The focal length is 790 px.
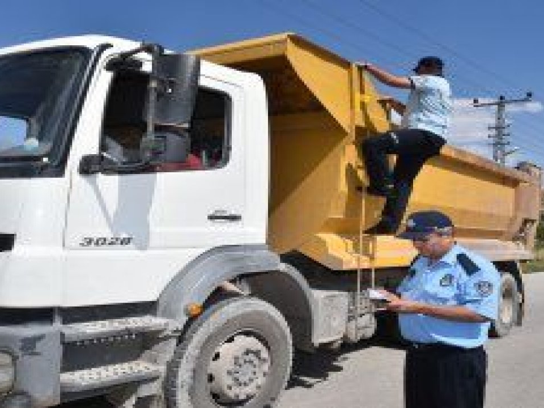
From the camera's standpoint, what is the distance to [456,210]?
7.89 m

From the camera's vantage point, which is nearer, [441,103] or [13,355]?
[13,355]

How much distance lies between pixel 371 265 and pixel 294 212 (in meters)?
0.81

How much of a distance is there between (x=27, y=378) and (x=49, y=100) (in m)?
1.47

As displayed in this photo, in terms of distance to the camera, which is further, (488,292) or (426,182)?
(426,182)

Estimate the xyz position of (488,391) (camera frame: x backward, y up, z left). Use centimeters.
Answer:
(-648, -155, -179)

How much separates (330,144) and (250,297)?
1519mm

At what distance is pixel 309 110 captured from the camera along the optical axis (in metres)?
6.01

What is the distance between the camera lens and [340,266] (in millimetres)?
5903

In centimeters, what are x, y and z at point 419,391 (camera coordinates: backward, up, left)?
(-381, -91, -71)

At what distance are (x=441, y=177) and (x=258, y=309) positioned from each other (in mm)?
3094

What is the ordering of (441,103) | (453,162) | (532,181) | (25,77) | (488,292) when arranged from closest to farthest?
1. (488,292)
2. (25,77)
3. (441,103)
4. (453,162)
5. (532,181)

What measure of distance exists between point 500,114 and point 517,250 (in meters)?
40.4

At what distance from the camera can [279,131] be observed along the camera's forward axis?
20.2 feet

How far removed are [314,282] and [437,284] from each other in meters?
2.27

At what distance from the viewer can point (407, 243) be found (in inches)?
270

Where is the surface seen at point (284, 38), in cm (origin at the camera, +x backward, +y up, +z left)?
(-544, 115, -9)

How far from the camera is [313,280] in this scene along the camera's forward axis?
5935 millimetres

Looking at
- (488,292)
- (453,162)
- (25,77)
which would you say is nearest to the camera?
(488,292)

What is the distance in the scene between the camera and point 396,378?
680 cm

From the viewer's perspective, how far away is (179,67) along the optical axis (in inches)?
158

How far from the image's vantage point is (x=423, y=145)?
20.8 feet
